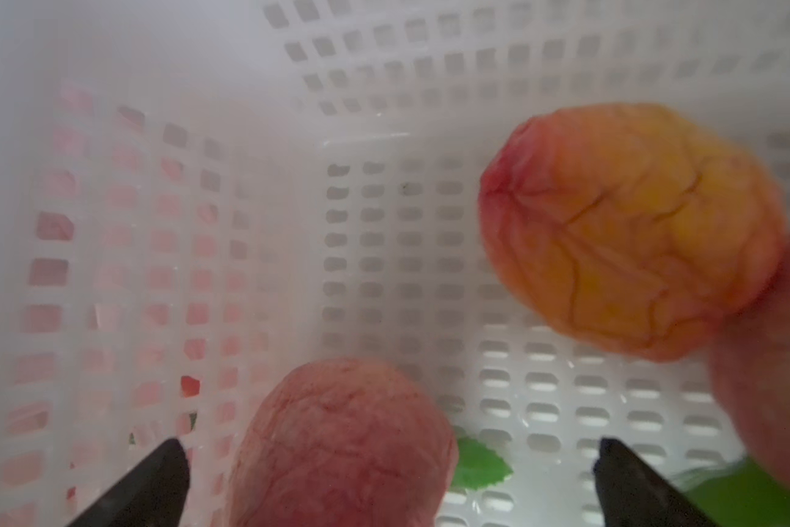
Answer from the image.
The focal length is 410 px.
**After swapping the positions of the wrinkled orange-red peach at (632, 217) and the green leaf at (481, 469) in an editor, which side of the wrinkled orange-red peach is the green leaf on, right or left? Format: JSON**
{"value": "right"}

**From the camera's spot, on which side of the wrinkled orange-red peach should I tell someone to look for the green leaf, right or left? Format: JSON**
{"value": "left"}

